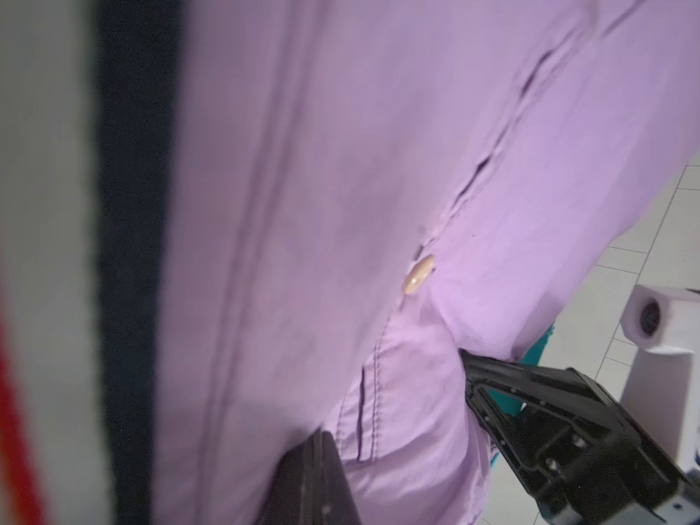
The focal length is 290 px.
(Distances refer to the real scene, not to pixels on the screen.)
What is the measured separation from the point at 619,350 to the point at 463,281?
68.2cm

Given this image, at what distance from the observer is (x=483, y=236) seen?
12.6 centimetres

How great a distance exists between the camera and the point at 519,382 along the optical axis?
0.683ft

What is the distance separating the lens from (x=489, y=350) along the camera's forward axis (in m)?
0.205

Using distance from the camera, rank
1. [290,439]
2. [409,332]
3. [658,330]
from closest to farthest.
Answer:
[290,439], [409,332], [658,330]

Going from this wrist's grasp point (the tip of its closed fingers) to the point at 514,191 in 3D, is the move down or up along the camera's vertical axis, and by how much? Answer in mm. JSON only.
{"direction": "up", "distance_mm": 76}

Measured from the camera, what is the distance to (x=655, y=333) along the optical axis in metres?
0.178

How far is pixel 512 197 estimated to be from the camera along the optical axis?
11.5 centimetres

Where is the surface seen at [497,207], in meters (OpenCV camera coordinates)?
(0.054, -0.019, 0.115)

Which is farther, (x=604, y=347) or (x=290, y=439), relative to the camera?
(x=604, y=347)

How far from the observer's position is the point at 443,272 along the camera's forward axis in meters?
0.134

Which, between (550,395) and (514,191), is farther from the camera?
(550,395)

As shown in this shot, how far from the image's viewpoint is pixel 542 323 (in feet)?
0.761

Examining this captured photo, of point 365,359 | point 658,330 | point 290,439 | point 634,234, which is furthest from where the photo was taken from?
point 634,234

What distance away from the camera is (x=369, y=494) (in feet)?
0.213

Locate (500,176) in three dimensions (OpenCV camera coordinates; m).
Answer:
(0.047, -0.026, 0.100)

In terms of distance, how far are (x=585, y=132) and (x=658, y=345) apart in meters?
0.134

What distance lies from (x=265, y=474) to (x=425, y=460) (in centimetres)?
9.4

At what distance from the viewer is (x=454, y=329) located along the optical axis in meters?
0.171

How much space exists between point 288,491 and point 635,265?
77.2cm

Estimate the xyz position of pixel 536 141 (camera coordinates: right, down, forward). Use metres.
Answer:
(0.057, -0.035, 0.098)

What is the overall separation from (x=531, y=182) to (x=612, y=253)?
673mm

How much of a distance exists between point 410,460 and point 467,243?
9.3 cm

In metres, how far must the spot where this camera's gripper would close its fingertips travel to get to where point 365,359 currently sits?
0.028

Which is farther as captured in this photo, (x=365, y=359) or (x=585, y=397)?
(x=585, y=397)

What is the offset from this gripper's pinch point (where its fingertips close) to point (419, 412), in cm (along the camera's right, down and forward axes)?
(4.1, 1.3, 4.3)
